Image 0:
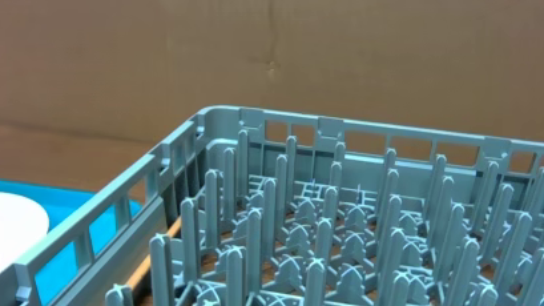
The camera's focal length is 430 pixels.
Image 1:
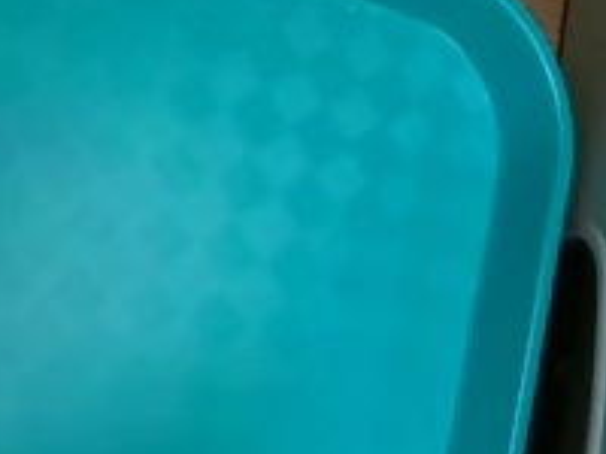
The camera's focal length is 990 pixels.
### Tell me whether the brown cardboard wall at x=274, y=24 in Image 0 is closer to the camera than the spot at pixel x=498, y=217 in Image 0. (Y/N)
N

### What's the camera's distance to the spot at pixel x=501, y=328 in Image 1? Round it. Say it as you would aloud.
twenty-eight centimetres

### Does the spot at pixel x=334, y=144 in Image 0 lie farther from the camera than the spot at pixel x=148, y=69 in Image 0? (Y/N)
N

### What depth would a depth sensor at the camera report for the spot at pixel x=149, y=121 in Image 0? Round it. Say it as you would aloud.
sixty-five centimetres

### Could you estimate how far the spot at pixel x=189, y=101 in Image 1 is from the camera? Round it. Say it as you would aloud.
twenty-six centimetres

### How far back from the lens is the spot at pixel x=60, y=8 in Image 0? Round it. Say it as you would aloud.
sixty-two centimetres

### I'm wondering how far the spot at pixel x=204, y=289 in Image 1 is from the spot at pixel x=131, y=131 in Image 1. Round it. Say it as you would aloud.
four centimetres

